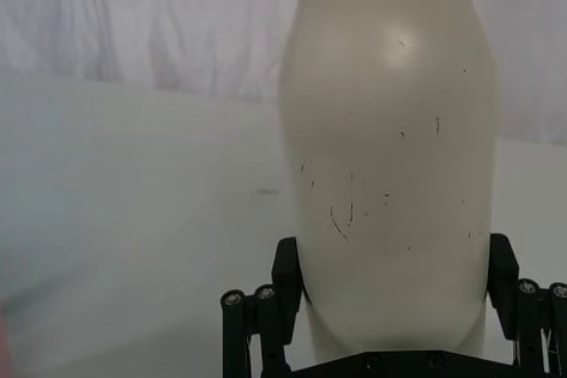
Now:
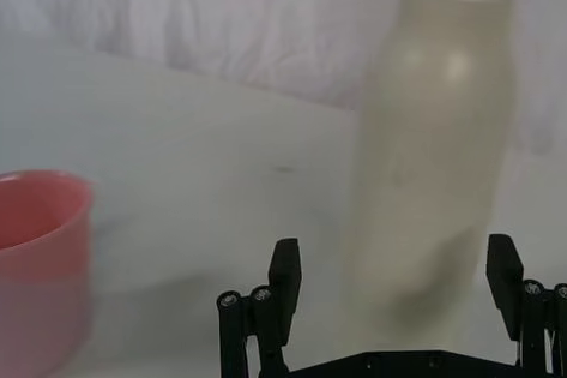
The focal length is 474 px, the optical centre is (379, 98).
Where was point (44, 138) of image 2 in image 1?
[14, 180]
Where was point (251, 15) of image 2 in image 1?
[234, 23]
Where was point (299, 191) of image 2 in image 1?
[284, 215]
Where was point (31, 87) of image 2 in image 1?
[10, 123]
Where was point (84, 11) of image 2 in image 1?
[68, 38]
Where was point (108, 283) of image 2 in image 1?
[52, 354]
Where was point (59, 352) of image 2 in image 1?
out of view
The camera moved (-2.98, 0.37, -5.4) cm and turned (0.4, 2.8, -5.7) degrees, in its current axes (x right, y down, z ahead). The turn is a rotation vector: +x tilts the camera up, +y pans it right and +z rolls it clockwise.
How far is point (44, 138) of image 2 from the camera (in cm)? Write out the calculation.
Match in image 1: (14, 180)
Lens distortion: small
Without the rotation = (14, 180) rotated by (-0.4, -2.8, 5.7) degrees = (-32, 147)
Shift in x = -32 − 44 = -76 px
Pixels from centre = -32 − 379 = -411 px
Depth = (focal length × move right − pixels from centre × move ahead) ÷ shift = (474 × (-2.98) − (-411) × (-5.4)) ÷ (-76) = (-1412.52 − 2219.4) ÷ (-76) = -3631.92 ÷ (-76) = 47.8 cm
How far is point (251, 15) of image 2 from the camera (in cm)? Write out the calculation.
Match in image 1: (234, 23)
Lens distortion: small
Without the rotation = (234, 23) rotated by (-0.4, -2.8, 5.7) degrees = (217, 10)
Shift in x = 217 − 251 = -34 px
Pixels from centre = 217 − 379 = -162 px
Depth = (focal length × move right − pixels from centre × move ahead) ÷ shift = (474 × (-2.98) − (-162) × (-5.4)) ÷ (-34) = (-1412.52 − 874.8) ÷ (-34) = -2287.32 ÷ (-34) = 67.3 cm
